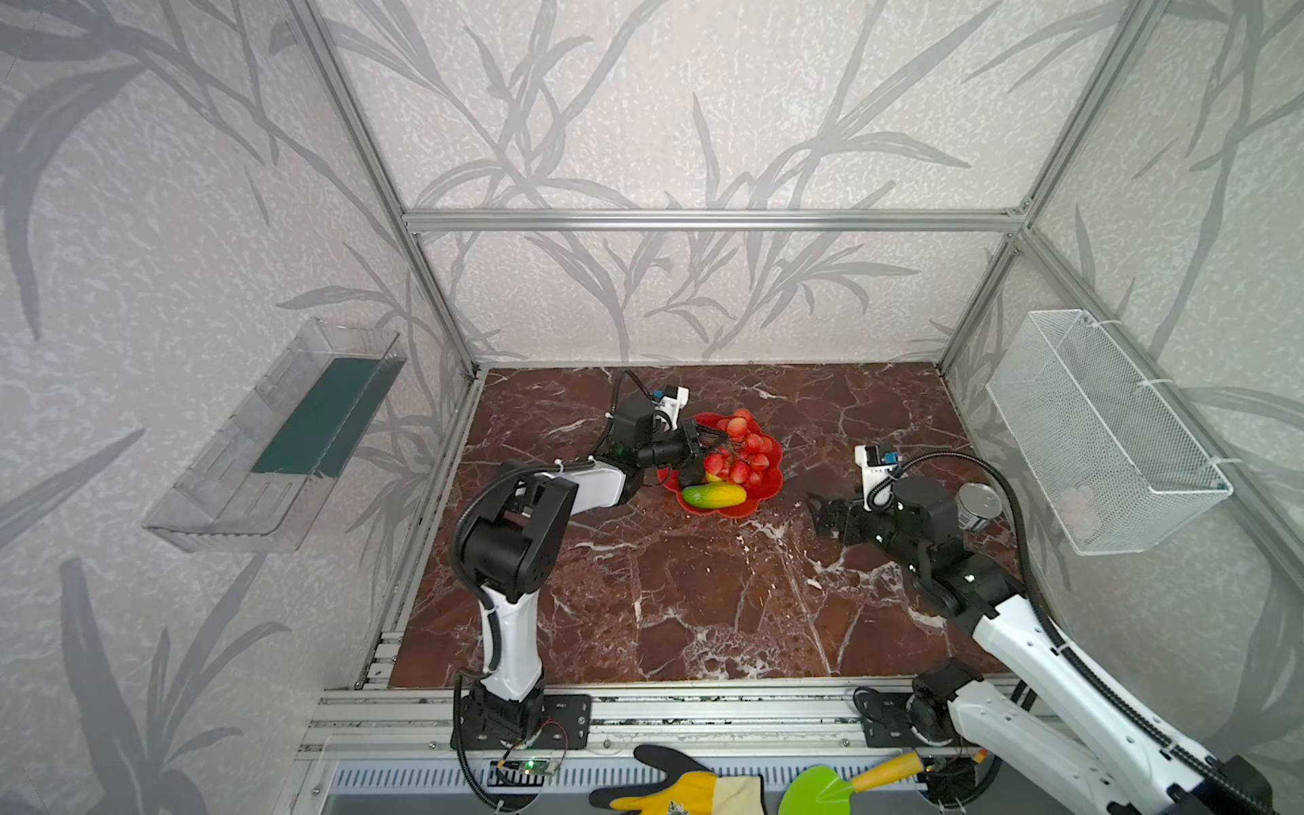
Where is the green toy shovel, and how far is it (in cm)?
(814, 790), 70.0 cm
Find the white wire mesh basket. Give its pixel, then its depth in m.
(1111, 482), 0.777 m
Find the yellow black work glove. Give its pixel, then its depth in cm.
(686, 786), 68.3 cm
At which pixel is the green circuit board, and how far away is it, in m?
(530, 765), 0.717 m
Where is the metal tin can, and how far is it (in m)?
(976, 502), 0.940 m
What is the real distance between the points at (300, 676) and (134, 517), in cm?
35.7
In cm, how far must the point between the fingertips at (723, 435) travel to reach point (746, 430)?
4.3
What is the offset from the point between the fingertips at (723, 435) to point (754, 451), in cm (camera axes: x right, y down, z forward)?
5.6, 2.9, -0.2
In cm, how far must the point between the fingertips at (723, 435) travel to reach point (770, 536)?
21.6
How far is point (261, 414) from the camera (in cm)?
66.9
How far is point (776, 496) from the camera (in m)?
0.959
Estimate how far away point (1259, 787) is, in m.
0.395
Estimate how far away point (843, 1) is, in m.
0.730
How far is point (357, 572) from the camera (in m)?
0.865
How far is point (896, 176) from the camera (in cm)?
92.7
